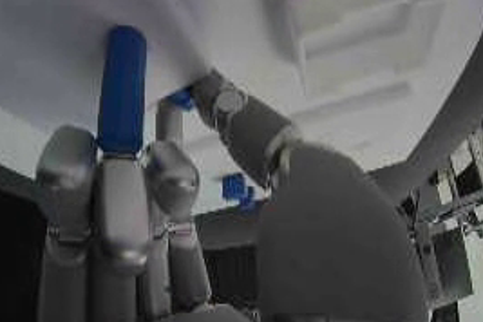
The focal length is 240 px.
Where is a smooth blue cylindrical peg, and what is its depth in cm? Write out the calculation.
Position in the image: (123, 89)
Opposite edges: (120, 154), (124, 25)
Size in pixels = √((124 − 120)² + (154 − 25)²) = 129 px
Physical size ≈ 4.3 cm
Depth = focal length × physical size / size in pixels = 240 × 4.3 / 129 = 8.0 cm
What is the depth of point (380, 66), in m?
0.102
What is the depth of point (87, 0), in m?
0.076
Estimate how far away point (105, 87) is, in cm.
7.8
